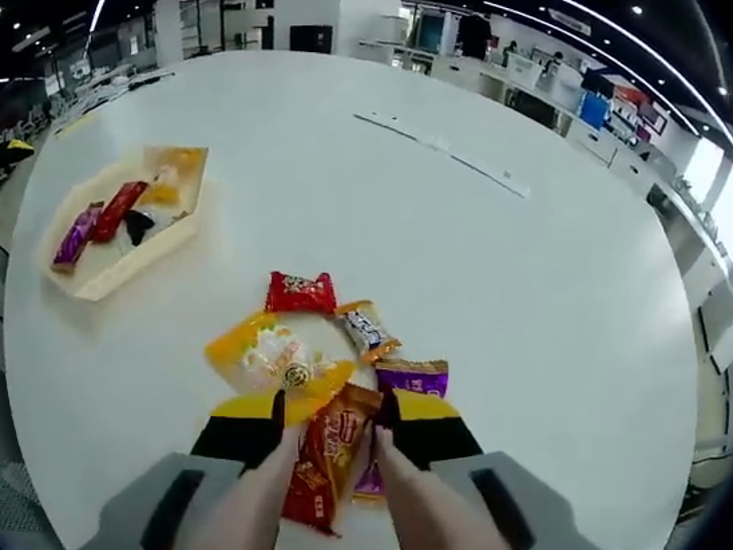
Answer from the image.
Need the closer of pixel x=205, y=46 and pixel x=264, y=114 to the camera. Pixel x=264, y=114
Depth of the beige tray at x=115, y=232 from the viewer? Roughly 7.2 in
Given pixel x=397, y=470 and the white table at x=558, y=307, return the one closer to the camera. Pixel x=397, y=470
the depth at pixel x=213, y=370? Roughly 5.6 in
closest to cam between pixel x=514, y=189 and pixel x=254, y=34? Pixel x=514, y=189
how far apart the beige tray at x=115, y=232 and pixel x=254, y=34 Roughly 265.5 in
